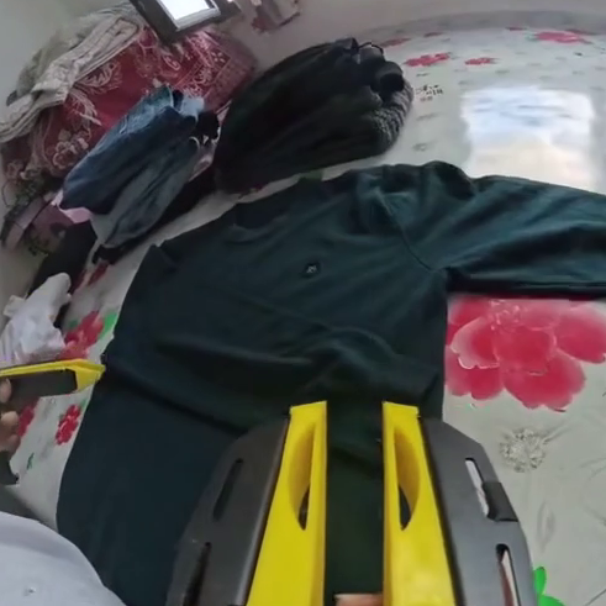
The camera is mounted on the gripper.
**Question:** Tell me the distance from the viewpoint to the spot at (x=91, y=528). (in cm)
**Answer:** ~38.3cm

**Question:** Tell me the distance from the viewpoint to the spot at (x=448, y=295). (in cm)
**Answer:** ~38.8cm

**Question:** Tell me the distance from the viewpoint to the spot at (x=53, y=481). (in cm)
**Answer:** ~54.4cm

**Question:** Tell me the distance from the viewpoint to the spot at (x=430, y=122). (in cm)
**Answer:** ~71.6cm

**Question:** Tell me the distance from the viewpoint to the spot at (x=521, y=470). (in cm)
**Answer:** ~23.4cm

**Question:** Tell me the distance from the viewpoint to the spot at (x=91, y=175). (in cm)
**Answer:** ~80.5cm

**Question:** What depth does the camera see the spot at (x=349, y=585) at? (in cm)
**Answer:** ~22.6cm

